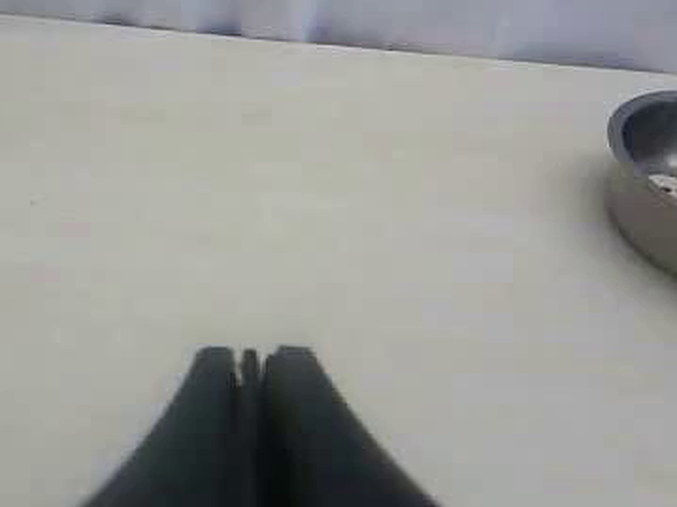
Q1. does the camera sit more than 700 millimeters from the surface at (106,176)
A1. No.

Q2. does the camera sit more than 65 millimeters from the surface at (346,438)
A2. Yes.

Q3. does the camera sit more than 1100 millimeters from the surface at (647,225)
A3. No.

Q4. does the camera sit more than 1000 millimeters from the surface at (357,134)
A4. No.

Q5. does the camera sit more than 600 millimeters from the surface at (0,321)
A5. No.

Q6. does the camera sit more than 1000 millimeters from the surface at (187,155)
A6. No.

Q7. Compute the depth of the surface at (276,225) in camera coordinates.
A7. 479 millimeters.

